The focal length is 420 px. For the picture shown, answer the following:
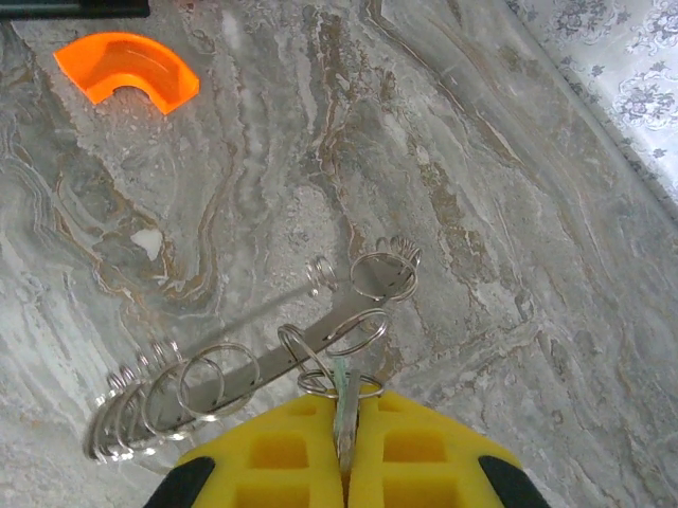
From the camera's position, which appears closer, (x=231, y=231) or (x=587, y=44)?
(x=231, y=231)

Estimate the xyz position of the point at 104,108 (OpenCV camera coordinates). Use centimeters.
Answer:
(-16.4, -10.2, 28.5)

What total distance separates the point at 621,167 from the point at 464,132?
0.206 meters

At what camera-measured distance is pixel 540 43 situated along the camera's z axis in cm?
44.1

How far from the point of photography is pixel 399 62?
374mm

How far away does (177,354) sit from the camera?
27.8 cm

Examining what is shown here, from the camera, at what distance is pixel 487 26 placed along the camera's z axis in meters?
0.417

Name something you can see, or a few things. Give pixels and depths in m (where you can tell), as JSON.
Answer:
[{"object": "keyring", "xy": [275, 355]}, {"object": "key", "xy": [341, 394], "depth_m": 0.081}]

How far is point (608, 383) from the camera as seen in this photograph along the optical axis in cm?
40.0

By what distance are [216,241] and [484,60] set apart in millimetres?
317

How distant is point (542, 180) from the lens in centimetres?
41.0

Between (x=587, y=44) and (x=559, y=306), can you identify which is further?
(x=587, y=44)

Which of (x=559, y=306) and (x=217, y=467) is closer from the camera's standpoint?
(x=217, y=467)

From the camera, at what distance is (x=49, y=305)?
258mm

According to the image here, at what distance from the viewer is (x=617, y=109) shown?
45.4 cm

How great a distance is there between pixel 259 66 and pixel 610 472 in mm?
481

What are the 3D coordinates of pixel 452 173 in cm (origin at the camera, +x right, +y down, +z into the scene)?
(10.2, -7.4, 37.5)

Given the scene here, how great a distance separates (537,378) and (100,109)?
416mm
